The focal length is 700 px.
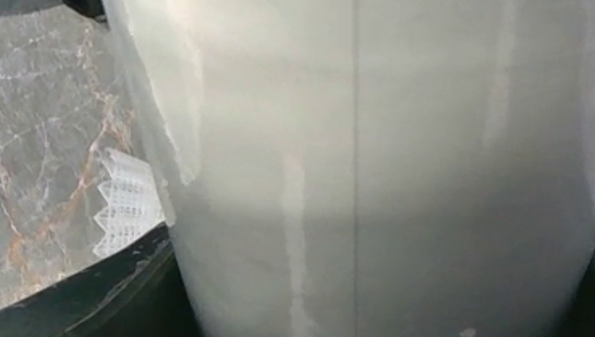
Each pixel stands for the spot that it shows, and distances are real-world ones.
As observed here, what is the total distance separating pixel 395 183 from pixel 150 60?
28 mm

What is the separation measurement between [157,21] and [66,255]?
306mm

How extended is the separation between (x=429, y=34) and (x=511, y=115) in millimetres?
13

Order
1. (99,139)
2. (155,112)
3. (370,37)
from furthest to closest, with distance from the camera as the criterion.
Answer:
1. (99,139)
2. (155,112)
3. (370,37)

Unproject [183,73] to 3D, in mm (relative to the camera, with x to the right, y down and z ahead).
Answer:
(-11, -10, 71)

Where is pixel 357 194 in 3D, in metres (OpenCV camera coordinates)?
(0.006, 0.003, 0.072)

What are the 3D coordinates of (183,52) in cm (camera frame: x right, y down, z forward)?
(-1.1, -1.1, 6.9)

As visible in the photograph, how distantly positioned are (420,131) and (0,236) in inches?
13.02

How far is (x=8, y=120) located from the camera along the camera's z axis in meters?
0.35

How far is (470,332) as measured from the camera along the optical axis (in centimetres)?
9.0

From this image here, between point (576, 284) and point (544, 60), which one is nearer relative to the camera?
point (544, 60)

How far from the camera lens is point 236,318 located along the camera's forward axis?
0.10m

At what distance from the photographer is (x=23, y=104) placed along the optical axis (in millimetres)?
353

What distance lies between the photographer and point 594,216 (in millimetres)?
87

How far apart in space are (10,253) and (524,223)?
1.065 feet

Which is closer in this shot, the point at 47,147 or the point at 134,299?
the point at 134,299

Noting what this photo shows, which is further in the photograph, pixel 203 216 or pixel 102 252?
pixel 102 252

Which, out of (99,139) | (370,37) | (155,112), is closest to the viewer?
(370,37)

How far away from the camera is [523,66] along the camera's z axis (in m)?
0.06

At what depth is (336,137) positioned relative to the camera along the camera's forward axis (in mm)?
67

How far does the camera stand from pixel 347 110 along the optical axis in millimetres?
65

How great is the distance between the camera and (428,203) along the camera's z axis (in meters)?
0.07
